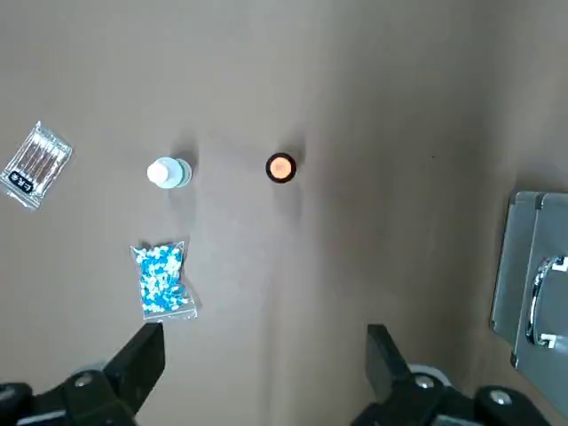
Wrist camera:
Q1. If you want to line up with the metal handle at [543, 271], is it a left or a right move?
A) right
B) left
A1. A)

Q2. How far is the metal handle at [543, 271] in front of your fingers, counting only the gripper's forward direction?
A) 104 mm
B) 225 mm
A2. B)

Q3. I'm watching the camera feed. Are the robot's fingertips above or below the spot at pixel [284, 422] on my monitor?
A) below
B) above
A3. B)

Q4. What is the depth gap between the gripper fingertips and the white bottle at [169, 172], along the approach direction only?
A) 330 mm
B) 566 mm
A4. A)

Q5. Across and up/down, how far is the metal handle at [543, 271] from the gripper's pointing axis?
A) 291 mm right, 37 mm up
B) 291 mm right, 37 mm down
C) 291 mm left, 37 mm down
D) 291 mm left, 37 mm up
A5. B)

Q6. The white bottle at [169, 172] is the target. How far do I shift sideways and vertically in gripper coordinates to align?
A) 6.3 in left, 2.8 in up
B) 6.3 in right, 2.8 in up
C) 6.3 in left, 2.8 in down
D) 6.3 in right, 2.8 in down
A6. A)

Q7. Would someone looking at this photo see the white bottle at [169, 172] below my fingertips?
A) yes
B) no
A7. B)

